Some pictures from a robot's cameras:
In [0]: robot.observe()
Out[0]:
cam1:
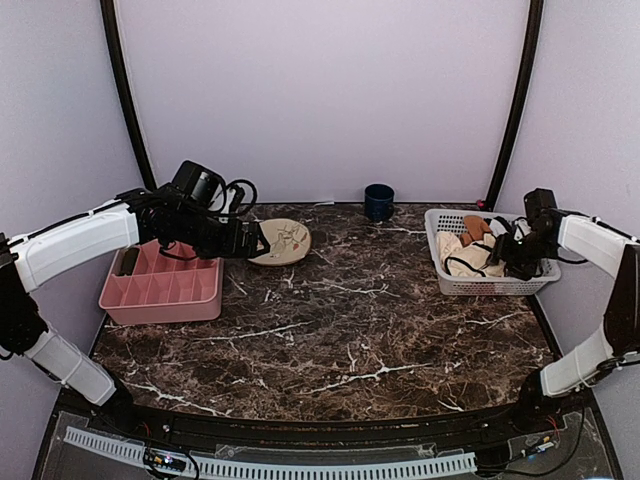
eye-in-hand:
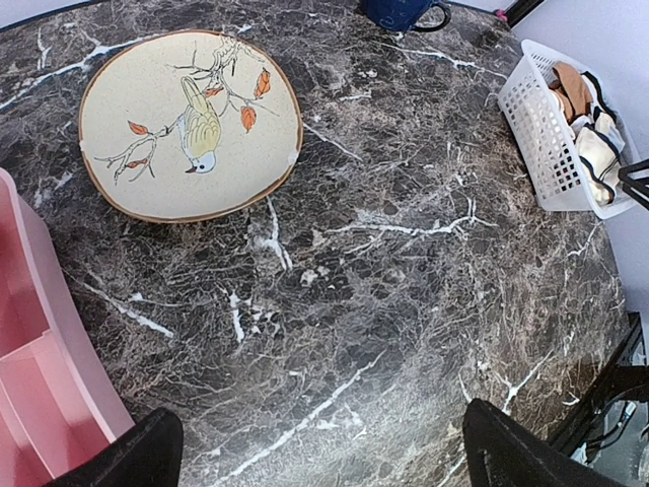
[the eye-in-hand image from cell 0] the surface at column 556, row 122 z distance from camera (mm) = 351
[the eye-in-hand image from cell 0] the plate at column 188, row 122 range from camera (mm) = 279
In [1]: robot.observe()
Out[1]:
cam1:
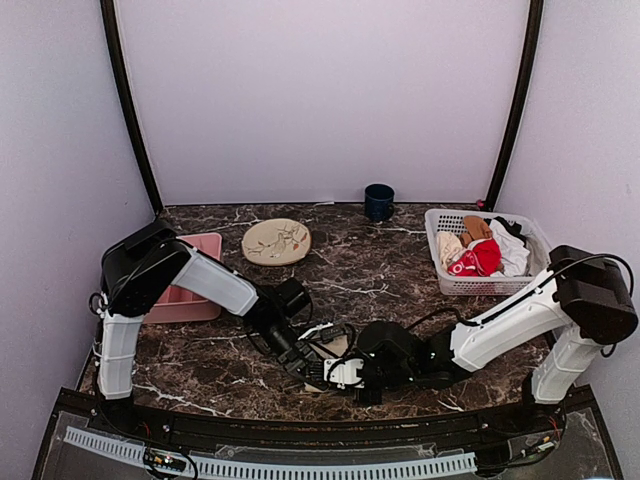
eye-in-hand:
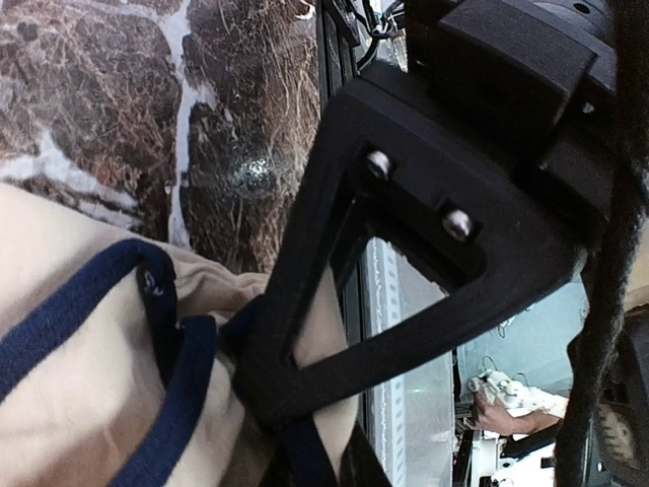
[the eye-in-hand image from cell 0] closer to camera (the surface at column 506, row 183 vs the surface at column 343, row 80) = surface at column 343, row 80
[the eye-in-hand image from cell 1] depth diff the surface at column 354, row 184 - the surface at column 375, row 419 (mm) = -124
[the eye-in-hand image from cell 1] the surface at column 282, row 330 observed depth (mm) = 75
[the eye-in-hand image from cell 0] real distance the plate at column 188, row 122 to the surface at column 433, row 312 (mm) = 295
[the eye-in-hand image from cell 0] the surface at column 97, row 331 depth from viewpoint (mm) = 230
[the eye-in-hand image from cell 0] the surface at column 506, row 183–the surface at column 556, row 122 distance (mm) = 110
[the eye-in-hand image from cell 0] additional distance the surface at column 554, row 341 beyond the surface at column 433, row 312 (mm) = 60
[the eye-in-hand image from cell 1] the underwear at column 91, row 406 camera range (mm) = 52
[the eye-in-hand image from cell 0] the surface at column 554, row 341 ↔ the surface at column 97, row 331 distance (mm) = 532
